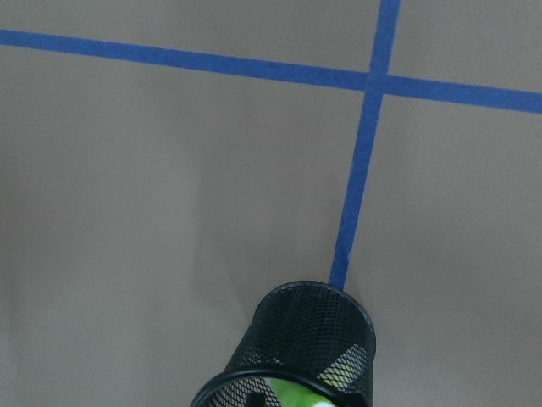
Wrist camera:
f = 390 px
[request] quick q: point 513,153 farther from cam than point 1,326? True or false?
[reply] false
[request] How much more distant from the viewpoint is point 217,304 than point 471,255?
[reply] 49mm
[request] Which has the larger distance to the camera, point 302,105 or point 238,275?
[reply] point 238,275
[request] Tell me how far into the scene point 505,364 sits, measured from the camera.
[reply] 234mm
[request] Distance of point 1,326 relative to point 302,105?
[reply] 315mm
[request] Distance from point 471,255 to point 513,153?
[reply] 61mm
